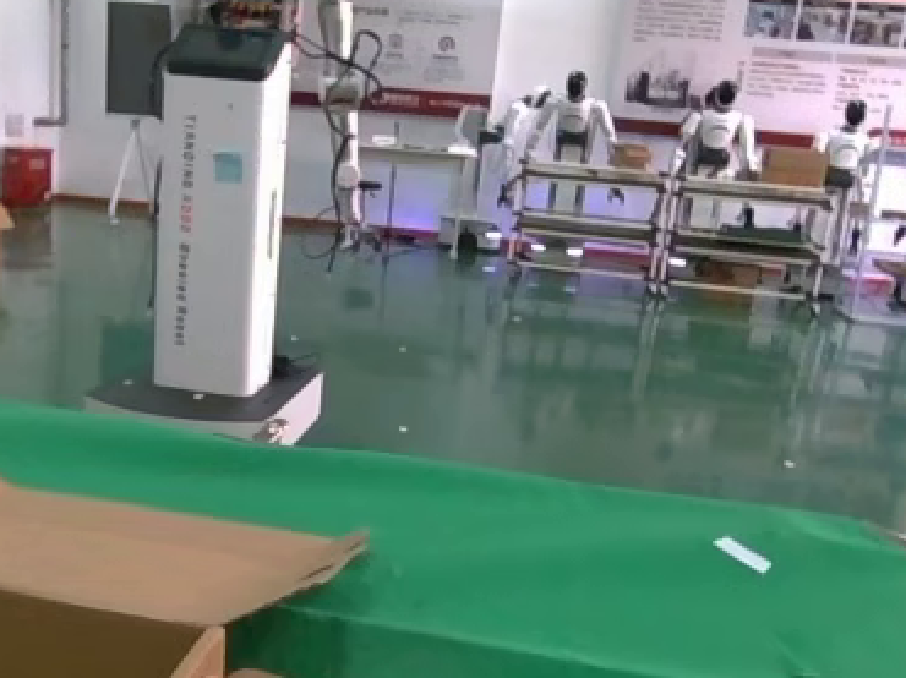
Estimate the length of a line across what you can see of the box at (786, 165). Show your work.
Physical span ≈ 36.3 cm
Opposite edges: (764, 163), (827, 170)
Apparent span = sqrt((827 - 764)^2 + (170 - 163)^2) = 63 px
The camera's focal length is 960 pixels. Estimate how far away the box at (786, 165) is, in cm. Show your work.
Distance from the camera = focal length * physical span / apparent span = 960 * 36.3 / 63 = 553.1 cm
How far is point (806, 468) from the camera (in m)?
3.201
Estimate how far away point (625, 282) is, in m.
5.976
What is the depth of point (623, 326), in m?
4.959
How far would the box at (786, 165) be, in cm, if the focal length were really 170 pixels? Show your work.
Distance from the camera = focal length * physical span / apparent span = 170 * 36.3 / 63 = 98.0 cm
